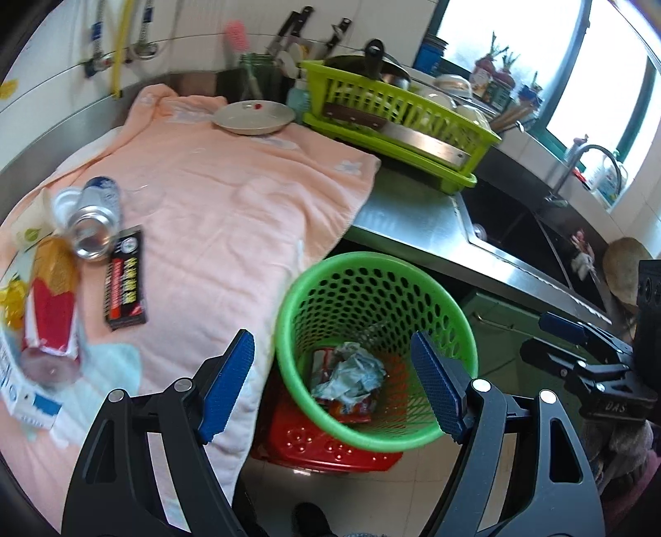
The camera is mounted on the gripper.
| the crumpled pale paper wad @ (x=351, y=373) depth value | 0.370 metres |
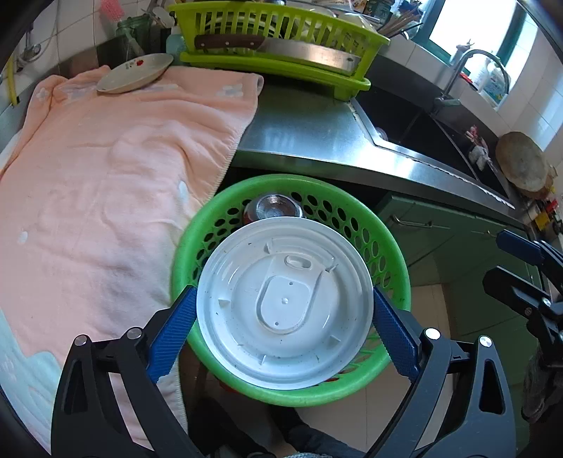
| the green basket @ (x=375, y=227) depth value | 0.276 metres |
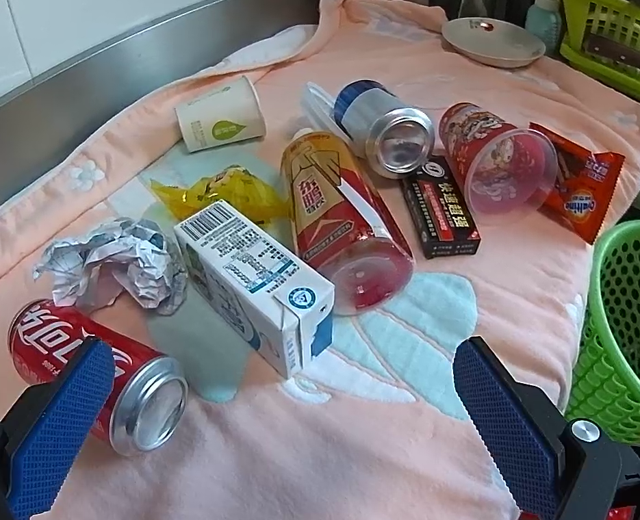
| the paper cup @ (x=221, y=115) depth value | 0.394 metres |
